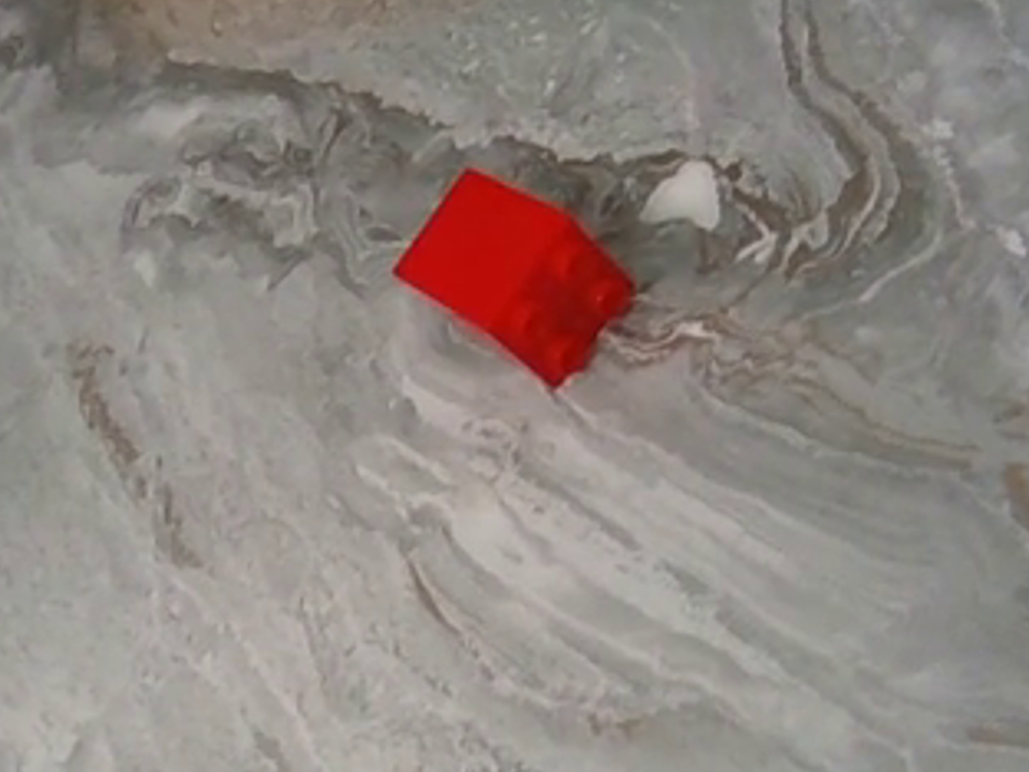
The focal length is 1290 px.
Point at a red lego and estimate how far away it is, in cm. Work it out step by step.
Position in the image: (496, 255)
Edges: (437, 213), (598, 328)
Apparent size = √((598 − 437)² + (328 − 213)²) = 198 px
Physical size ≈ 4.6 cm
Depth = focal length × physical size / apparent size = 1290 × 4.6 / 198 = 30.0 cm
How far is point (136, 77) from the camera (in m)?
0.492
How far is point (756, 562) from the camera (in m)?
0.259
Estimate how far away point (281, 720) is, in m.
0.324
